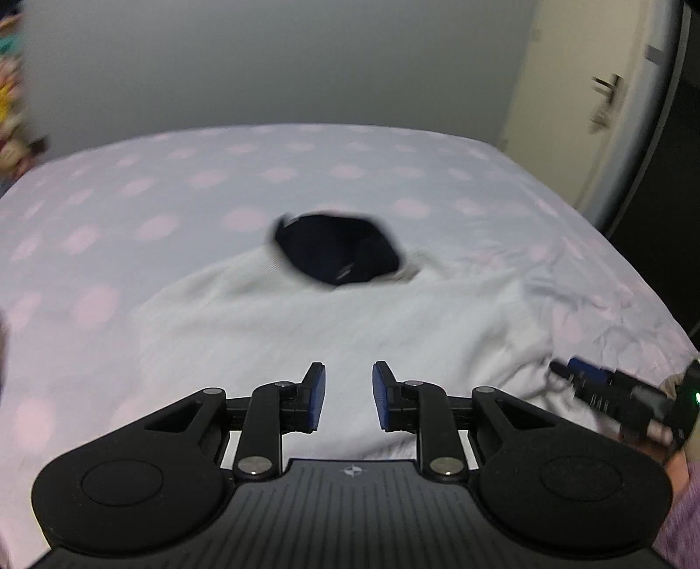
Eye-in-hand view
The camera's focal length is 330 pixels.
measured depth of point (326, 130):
0.91 metres
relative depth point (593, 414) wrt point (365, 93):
-1.31 metres
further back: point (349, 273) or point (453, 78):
point (453, 78)
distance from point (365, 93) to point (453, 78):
0.61 metres
